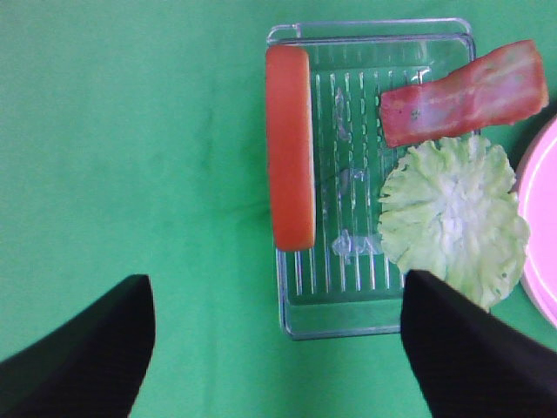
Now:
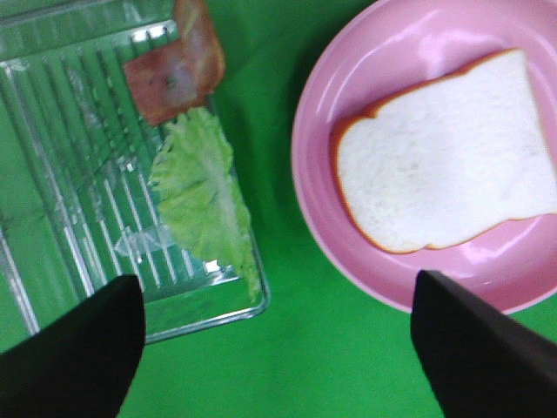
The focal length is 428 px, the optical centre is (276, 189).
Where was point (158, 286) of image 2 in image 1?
[358, 289]
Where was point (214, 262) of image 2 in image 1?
hidden
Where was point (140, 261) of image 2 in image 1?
[349, 262]
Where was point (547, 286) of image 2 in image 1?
out of view
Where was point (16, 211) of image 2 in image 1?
[258, 194]
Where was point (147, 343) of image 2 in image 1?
[336, 339]
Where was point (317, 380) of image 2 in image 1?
hidden
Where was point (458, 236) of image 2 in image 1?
out of view
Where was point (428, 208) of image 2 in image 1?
out of view
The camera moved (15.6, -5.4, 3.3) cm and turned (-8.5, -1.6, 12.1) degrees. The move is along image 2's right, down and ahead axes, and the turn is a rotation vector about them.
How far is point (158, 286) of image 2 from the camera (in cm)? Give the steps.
Match in image 1: (358, 289)
Lens distortion: small
Without the rotation = (358, 289) rotated by (8.5, 1.6, -12.1) degrees = (381, 204)
Disparity in x = 381 - 158 = 223 px
Pixels from centre = 381 - 276 = 105 px
Depth = (focal length * move right - pixels from centre * move ahead) / disparity = (428 * 15.6 - 105 * 3.3) / 223 = (6676.8 - 346.5) / 223 = 6330.3 / 223 = 28.4 cm
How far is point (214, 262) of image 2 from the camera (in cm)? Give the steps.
Match in image 1: hidden, so can't triangulate
Estimated depth ≈ 28.6 cm
